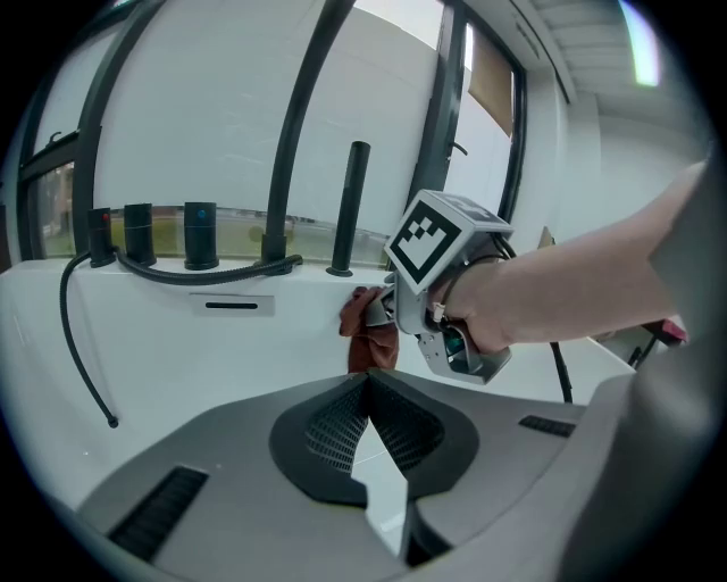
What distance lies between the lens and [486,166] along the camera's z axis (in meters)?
0.83

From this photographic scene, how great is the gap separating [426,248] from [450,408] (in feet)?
0.33

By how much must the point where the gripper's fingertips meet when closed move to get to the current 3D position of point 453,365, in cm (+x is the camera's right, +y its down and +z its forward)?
(6.7, 1.0, 1.7)

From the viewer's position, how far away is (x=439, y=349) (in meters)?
0.14

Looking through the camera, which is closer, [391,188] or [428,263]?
[428,263]

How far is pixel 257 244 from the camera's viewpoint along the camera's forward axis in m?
0.63

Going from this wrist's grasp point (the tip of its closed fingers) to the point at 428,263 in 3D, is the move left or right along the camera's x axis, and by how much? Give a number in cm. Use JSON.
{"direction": "right", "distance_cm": 3.7}

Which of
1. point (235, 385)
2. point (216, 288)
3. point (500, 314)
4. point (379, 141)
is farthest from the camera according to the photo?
point (379, 141)

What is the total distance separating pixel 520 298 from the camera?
0.08 metres

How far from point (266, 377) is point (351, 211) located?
0.27m

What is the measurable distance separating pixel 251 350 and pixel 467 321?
25.7 centimetres

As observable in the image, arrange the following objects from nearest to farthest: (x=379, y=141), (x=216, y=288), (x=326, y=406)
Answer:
(x=326, y=406) < (x=216, y=288) < (x=379, y=141)

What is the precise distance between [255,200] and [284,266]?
1.803ft

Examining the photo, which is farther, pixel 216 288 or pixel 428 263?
pixel 216 288

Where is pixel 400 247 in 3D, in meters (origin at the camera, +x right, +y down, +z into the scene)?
(0.030, -0.035, 0.138)

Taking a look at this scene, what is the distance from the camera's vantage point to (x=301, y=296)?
218 mm

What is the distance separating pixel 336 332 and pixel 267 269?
0.13 m

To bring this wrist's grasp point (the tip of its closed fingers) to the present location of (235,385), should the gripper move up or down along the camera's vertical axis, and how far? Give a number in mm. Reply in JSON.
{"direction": "down", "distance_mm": 93}

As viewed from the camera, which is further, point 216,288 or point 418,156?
point 418,156

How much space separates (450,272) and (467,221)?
4.2 centimetres

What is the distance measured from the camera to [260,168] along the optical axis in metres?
0.50

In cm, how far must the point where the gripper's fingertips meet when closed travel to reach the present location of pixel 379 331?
11.8

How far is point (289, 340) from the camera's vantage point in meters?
0.23

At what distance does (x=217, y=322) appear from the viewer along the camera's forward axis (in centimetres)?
17.6

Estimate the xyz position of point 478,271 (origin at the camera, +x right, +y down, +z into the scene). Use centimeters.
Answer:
(8.1, -1.3, 10.8)

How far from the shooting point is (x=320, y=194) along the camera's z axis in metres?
0.62

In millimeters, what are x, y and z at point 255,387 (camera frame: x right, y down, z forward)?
(-168, 151, 217)
